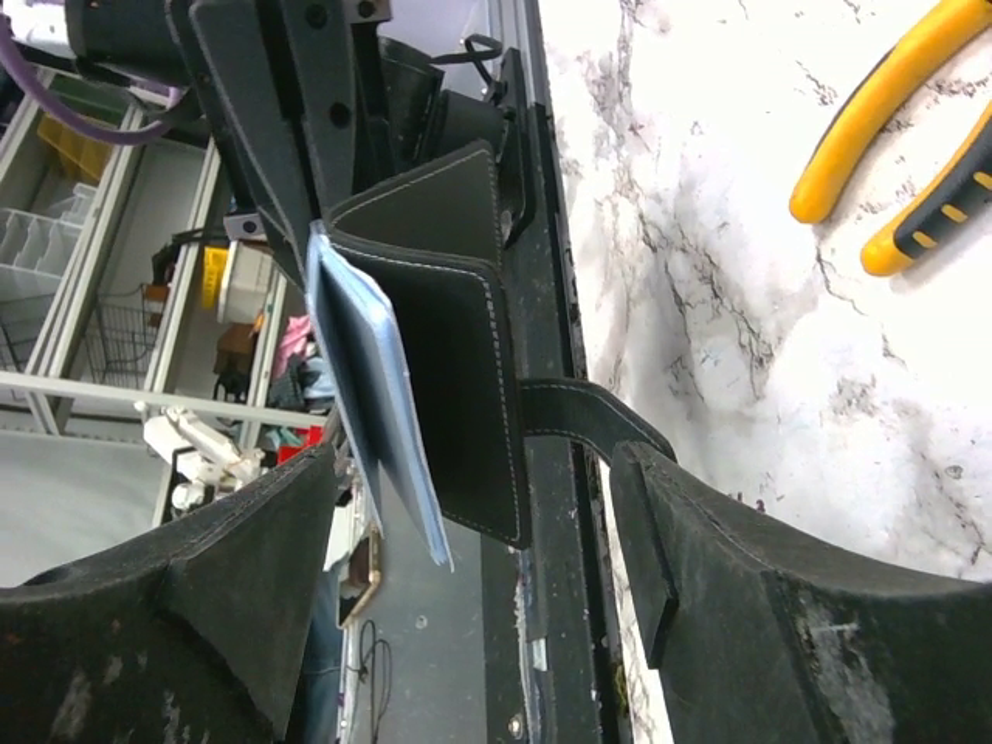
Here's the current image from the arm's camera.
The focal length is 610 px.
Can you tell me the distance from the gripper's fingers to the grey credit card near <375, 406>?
About 4.3 cm
